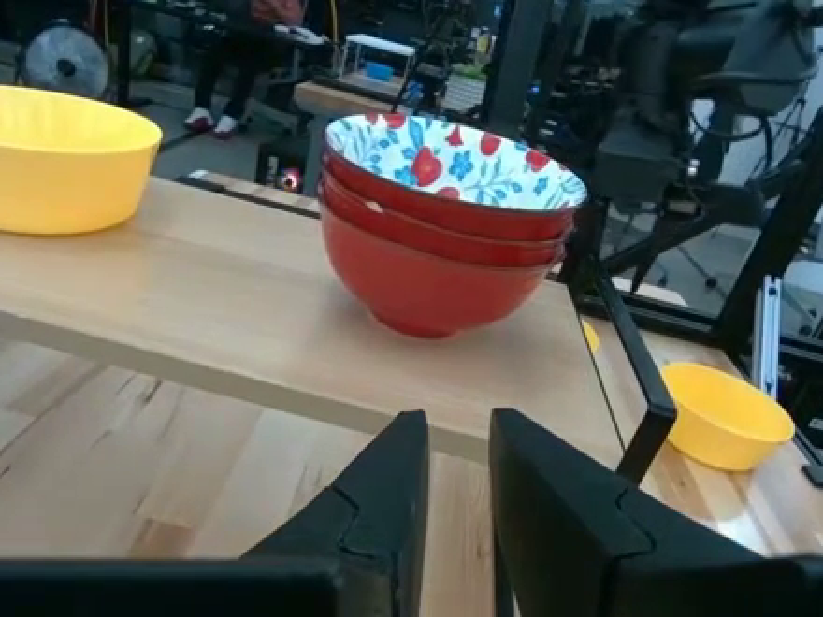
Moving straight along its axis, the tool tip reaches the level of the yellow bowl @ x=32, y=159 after 17.5 centimetres.
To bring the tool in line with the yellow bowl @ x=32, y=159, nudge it left.
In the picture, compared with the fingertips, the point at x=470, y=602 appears lower.
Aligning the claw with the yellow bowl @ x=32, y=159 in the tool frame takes 17.5 centimetres left and 3.8 centimetres up.
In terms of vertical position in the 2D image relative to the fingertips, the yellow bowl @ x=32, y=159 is further up.
